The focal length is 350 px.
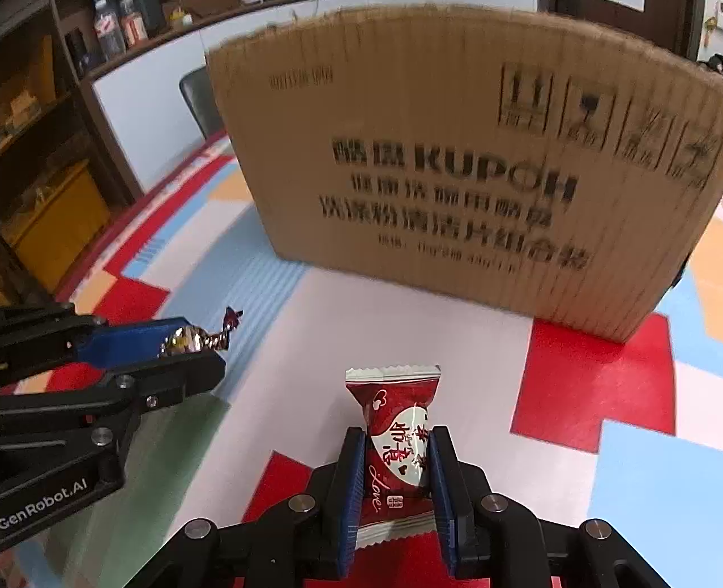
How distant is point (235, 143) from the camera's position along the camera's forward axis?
0.553ft

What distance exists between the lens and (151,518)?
0.137 meters

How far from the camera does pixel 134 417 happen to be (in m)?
0.089

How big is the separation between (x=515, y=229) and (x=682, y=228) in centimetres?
7.4

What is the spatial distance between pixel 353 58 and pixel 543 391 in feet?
0.561

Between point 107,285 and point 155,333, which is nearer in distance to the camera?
point 155,333

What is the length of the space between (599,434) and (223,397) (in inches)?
7.90

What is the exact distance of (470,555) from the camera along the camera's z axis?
0.182 feet

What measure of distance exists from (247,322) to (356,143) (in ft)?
0.422

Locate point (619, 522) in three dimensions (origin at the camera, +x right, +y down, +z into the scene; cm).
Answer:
(11.5, 9.9, 9.9)

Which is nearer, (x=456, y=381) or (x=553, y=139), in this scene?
(x=553, y=139)

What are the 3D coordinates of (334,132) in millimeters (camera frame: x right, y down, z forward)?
(-13, -71, 141)

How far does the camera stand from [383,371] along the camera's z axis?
0.119 metres

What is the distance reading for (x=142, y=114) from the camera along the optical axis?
75.4 centimetres

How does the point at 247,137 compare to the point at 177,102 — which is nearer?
the point at 247,137

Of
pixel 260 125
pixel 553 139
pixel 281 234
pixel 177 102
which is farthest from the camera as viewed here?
pixel 177 102

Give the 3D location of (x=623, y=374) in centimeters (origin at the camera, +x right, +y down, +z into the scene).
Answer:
(14.1, 3.9, 14.6)

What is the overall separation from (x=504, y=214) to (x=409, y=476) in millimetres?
109

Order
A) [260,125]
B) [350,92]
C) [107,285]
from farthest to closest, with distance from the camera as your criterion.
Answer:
[107,285], [260,125], [350,92]

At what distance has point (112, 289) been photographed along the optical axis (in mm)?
274

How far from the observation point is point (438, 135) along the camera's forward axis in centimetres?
12.2

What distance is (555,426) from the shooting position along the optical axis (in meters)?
0.138

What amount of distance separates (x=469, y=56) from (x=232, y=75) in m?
0.106
